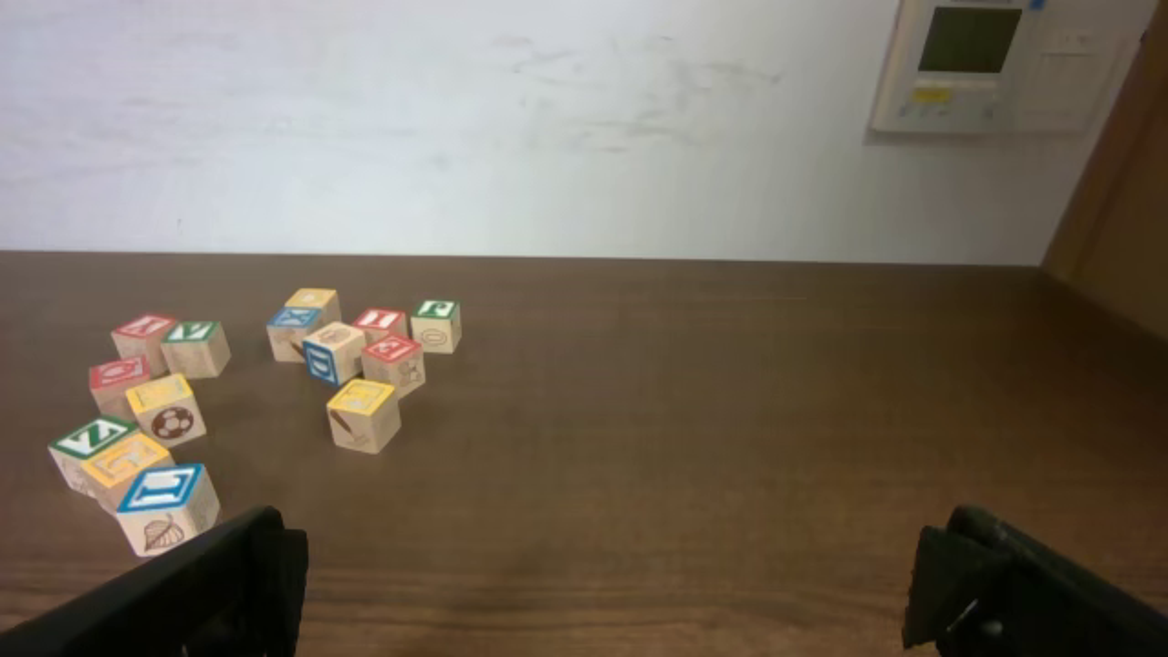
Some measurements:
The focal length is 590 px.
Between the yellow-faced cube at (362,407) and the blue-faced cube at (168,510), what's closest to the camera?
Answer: blue-faced cube
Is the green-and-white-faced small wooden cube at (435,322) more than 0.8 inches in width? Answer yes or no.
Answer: yes
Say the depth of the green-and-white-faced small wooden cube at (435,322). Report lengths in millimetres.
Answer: 447
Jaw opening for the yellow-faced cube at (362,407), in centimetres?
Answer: 3.9
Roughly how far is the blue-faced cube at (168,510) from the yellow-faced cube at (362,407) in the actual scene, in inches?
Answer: 4.1
